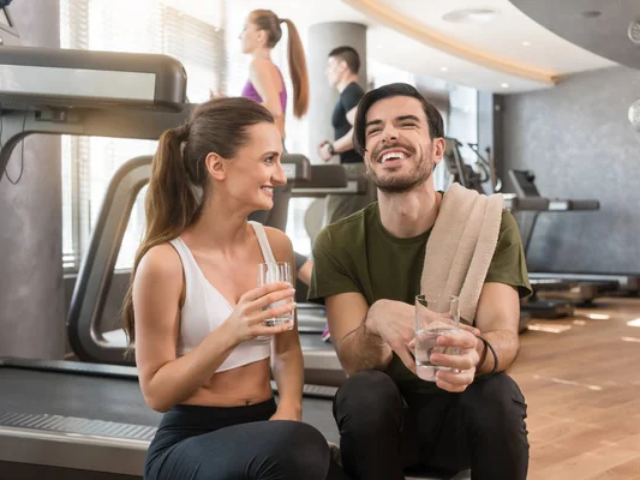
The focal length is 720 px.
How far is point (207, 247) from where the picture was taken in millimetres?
1482

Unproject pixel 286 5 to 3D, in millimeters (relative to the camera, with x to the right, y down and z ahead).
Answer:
(-292, -2038, 6264)

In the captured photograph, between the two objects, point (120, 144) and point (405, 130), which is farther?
point (120, 144)

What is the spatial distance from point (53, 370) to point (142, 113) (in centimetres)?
99

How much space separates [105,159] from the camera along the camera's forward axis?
14.4 feet

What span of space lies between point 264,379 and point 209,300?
8.6 inches

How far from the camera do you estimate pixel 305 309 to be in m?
4.69

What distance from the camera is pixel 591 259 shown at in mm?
9105

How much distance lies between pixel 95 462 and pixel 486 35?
6.72 meters

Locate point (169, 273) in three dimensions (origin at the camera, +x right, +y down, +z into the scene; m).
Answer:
(-0.28, 0.06, 1.36)

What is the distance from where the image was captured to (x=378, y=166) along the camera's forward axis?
5.39 ft

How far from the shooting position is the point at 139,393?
2.29 meters

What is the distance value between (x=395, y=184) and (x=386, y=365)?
0.40 m

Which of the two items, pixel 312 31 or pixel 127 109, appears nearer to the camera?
pixel 127 109

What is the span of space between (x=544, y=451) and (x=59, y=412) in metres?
1.49

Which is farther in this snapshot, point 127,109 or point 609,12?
point 609,12

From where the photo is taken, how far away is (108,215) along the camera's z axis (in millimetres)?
3265

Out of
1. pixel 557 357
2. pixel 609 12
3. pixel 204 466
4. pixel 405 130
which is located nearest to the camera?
pixel 204 466

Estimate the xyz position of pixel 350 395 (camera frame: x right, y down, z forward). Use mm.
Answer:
(60, 313, 1449)

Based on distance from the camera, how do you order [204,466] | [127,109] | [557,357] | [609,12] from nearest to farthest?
1. [204,466]
2. [127,109]
3. [557,357]
4. [609,12]

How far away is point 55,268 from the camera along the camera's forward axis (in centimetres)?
319

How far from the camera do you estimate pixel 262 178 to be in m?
1.44

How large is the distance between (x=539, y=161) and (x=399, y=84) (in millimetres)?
8355
